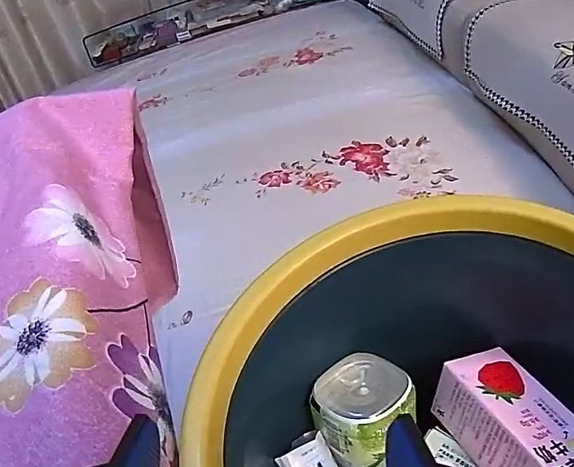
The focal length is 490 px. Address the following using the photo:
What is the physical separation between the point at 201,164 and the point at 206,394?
1098mm

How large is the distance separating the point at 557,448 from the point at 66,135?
35.4cm

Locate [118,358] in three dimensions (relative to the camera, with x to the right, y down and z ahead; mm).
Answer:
(-68, 49, 185)

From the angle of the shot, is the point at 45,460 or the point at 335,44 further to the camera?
the point at 335,44

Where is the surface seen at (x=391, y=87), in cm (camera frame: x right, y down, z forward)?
(29.4, -42.0, 134.5)

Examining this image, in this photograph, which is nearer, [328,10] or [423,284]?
[423,284]

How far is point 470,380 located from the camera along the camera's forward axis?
0.810ft

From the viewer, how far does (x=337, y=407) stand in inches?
9.41

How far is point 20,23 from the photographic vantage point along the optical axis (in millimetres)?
2208

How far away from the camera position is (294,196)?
3.460ft

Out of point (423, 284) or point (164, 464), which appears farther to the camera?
point (423, 284)

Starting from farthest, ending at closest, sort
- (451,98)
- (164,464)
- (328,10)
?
(328,10) → (451,98) → (164,464)

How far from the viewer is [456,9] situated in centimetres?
113.8

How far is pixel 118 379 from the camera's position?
17.4 centimetres

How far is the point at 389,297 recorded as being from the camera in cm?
25.4

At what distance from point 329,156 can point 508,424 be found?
96.0 centimetres

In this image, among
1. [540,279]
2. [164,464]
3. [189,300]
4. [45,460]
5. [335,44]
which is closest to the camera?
[45,460]

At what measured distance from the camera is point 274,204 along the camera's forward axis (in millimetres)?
1050

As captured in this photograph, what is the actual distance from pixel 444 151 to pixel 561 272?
2.940 feet

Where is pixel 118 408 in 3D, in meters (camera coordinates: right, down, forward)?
(-0.060, 0.061, 0.160)

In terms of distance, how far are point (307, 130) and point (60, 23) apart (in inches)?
73.03

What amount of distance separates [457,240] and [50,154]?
0.795 ft

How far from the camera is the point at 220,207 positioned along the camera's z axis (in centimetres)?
108.8
